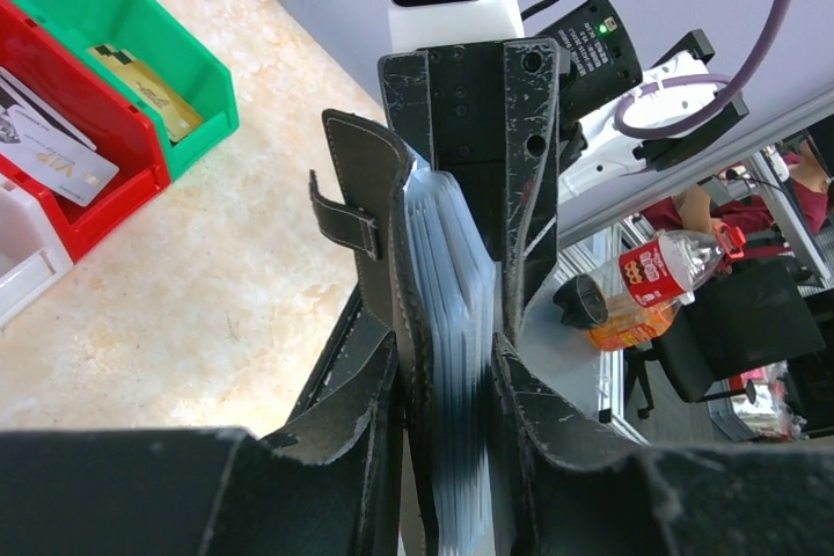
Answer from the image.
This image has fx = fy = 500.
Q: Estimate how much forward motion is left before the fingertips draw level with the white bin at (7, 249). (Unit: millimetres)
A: About 176 millimetres.
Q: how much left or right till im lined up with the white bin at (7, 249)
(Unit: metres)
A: 0.333 metres left.
